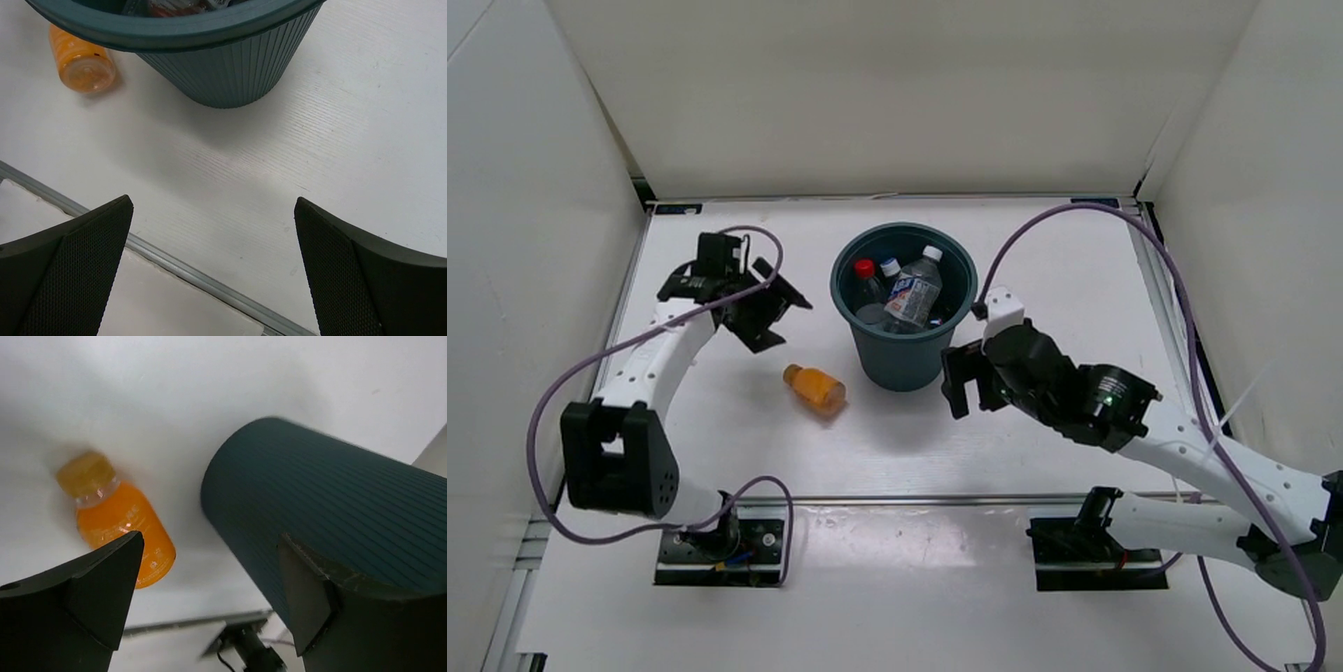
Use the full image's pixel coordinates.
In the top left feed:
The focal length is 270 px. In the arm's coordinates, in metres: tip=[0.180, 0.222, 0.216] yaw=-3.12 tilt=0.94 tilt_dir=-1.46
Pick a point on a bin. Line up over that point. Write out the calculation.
Bin: at (230, 69)
Going straight down, the gripper lands at: (237, 193)
Error right in the picture ≈ 0.005 m, ignoring height (the point only appears left of the landing spot because of the viewpoint)
Error up in the picture ≈ 0.094 m
Picture right, in the arm's axes = (cos(yaw), sin(yaw)) = (cos(-3.12), sin(-3.12)) = (-1.000, -0.022)
Picture up, in the arm's axes = (-sin(yaw), cos(yaw)) = (0.022, -1.000)
Move = error right × picture right + error up × picture up = 0.005 × (-1.000, -0.022) + 0.094 × (0.022, -1.000) = (-0.003, -0.094) m
Target = tip + move = (0.180, 0.222) + (-0.003, -0.094) = (0.177, 0.128) m
Distance to move = √((-0.003)² + (-0.094)²) = 0.094 m
Lined up before the move (within 0.02 m)? 0.094 ≥ 0.02, so no
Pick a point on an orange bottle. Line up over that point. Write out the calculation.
Orange bottle: at (82, 59)
Going straight down, the gripper lands at: (237, 193)
Error right in the picture ≈ -0.177 m
Error up in the picture ≈ 0.154 m
Picture right, in the arm's axes = (cos(yaw), sin(yaw)) = (cos(-3.12), sin(-3.12)) = (-1.000, -0.022)
Picture up, in the arm's axes = (-sin(yaw), cos(yaw)) = (0.022, -1.000)
Move = error right × picture right + error up × picture up = -0.177 × (-1.000, -0.022) + 0.154 × (0.022, -1.000) = (0.180, -0.150) m
Target = tip + move = (0.180, 0.222) + (0.180, -0.150) = (0.360, 0.072) m
Distance to move = √(0.180² + (-0.150)²) = 0.234 m
Lined up before the move (within 0.02 m)? 0.234 ≥ 0.02, so no
